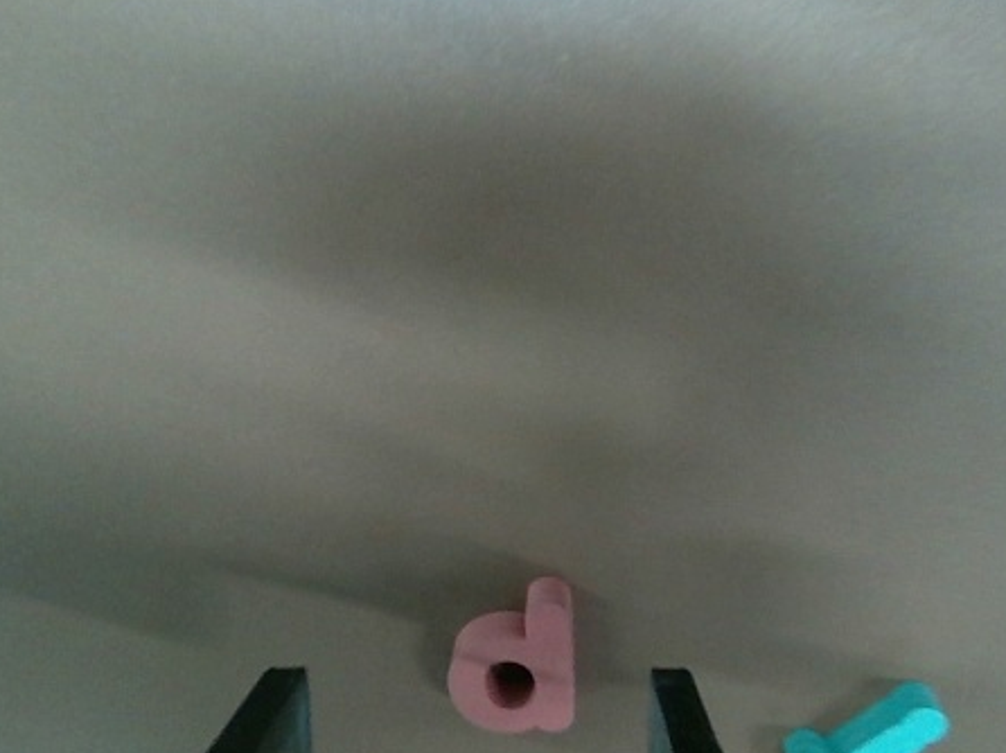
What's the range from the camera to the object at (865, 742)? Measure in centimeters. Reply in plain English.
Somewhere near 17.7 centimetres.
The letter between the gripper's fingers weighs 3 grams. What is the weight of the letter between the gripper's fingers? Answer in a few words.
3 grams
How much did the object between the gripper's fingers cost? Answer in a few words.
Can't tell from the photo.
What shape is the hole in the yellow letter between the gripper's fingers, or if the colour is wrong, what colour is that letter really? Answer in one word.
Pink
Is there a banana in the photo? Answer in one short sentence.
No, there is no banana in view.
